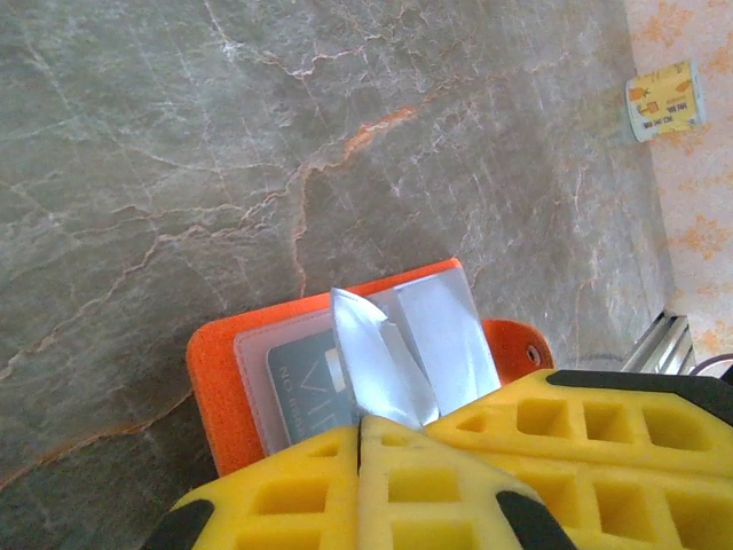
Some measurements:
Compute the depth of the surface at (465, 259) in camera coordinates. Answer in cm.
approximately 21.2 centimetres
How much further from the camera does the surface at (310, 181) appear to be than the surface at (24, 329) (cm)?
approximately 5.9 centimetres
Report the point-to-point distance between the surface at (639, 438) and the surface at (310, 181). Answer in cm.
approximately 11.3 centimetres
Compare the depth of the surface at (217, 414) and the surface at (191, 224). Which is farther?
the surface at (191, 224)
